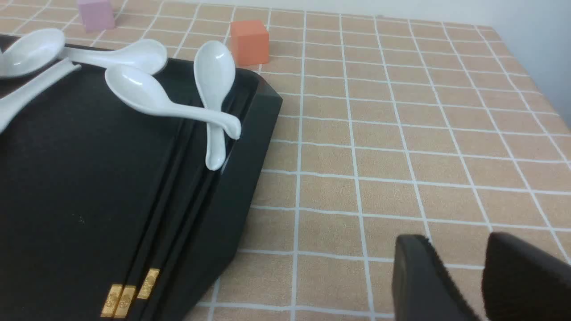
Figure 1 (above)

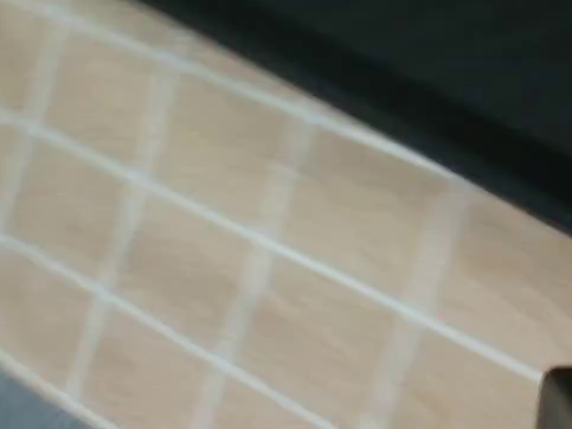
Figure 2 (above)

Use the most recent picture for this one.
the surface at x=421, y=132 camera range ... 28.5 cm.
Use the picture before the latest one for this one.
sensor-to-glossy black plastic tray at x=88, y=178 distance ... 30.4 cm.
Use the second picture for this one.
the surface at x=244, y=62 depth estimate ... 30.9 cm.
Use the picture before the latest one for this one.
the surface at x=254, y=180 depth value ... 29.6 cm.
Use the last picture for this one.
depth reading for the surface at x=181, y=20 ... 31.8 cm.
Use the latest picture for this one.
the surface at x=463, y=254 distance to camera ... 28.3 cm.
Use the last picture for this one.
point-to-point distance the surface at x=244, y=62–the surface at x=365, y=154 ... 4.6 cm.
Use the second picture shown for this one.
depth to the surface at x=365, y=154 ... 29.4 cm.
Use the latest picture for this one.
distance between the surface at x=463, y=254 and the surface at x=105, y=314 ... 11.7 cm.
